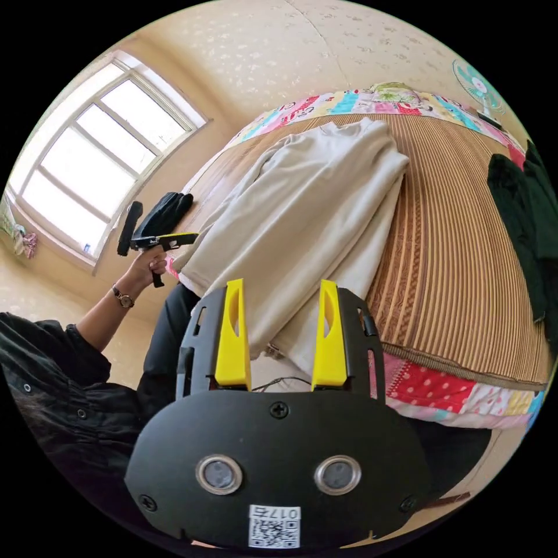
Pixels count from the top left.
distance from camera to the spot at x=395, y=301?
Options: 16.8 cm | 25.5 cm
16.8 cm
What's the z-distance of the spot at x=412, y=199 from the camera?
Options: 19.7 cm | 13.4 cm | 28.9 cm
19.7 cm
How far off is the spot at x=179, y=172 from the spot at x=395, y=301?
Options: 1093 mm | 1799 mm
1799 mm
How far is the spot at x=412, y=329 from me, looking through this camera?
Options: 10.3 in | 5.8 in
5.8 in
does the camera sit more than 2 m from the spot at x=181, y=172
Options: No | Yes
No
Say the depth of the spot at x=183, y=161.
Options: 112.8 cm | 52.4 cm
112.8 cm
